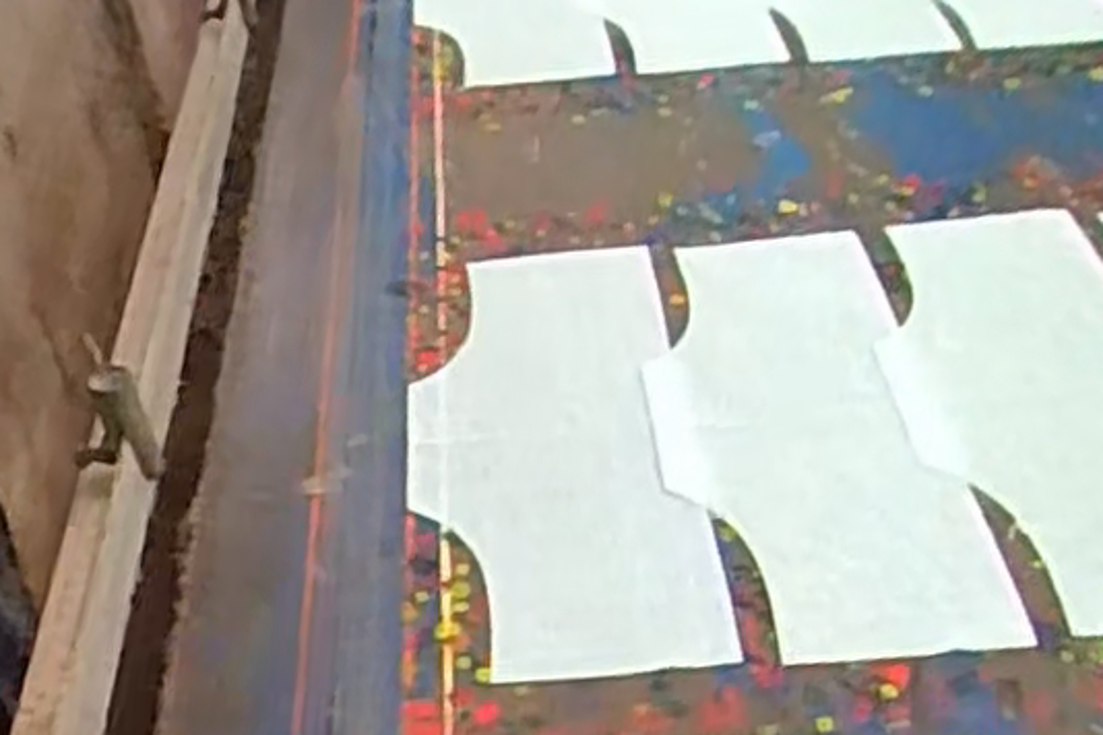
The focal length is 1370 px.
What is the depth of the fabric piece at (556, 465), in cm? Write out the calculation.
Endpoints: (501, 260), (599, 678)
Physical span: about 21.3 cm
Apparent span = sqrt((599 - 501)^2 + (678 - 260)^2) = 429 px
Depth = focal length * physical span / apparent span = 1370 * 21.3 / 429 = 68.0 cm
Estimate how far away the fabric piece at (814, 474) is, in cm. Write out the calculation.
Endpoints: (710, 245), (893, 657)
Physical span: about 22.9 cm
Apparent span = sqrt((893 - 710)^2 + (657 - 245)^2) = 451 px
Depth = focal length * physical span / apparent span = 1370 * 22.9 / 451 = 69.6 cm
